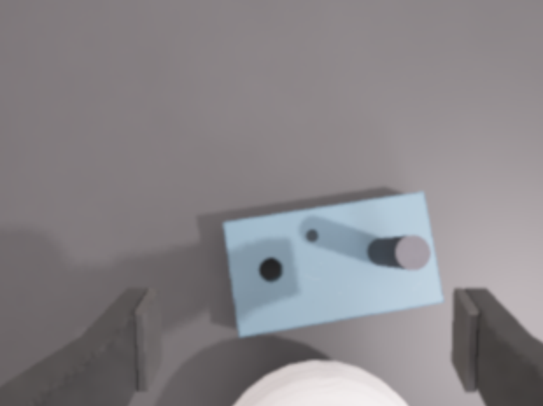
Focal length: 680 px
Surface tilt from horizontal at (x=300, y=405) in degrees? 51°
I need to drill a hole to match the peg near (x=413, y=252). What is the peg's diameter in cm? 0.9 cm
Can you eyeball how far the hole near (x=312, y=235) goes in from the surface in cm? 0.5 cm
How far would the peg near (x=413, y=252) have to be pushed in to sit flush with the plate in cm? 4.6 cm
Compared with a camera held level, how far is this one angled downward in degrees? 86°
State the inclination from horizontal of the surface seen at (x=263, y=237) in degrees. 0°
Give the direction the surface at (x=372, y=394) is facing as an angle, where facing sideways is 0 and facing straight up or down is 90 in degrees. 24°
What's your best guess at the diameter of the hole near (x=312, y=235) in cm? 0.4 cm
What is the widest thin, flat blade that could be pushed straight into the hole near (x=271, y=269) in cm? 0.8 cm
